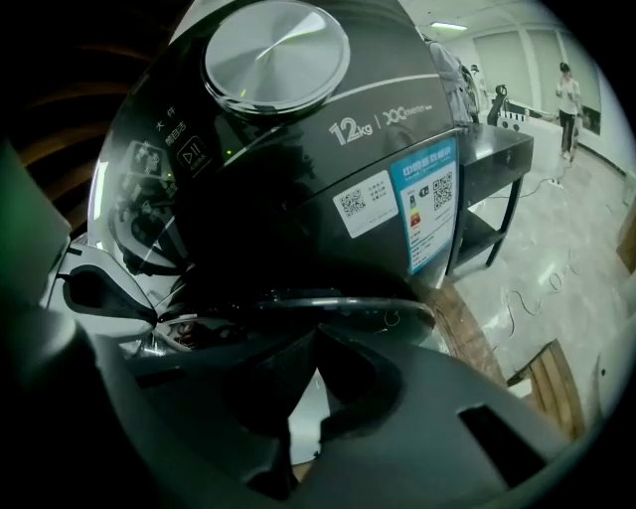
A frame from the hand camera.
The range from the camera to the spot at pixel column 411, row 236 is 10.9 centimeters.
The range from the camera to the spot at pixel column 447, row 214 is 10.7 centimeters.
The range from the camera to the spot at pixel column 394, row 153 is 7.3 centimeters.
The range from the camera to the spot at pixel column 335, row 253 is 11.9 centimeters.
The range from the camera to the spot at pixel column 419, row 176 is 8.3 centimeters.
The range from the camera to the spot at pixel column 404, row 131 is 6.6 centimeters.
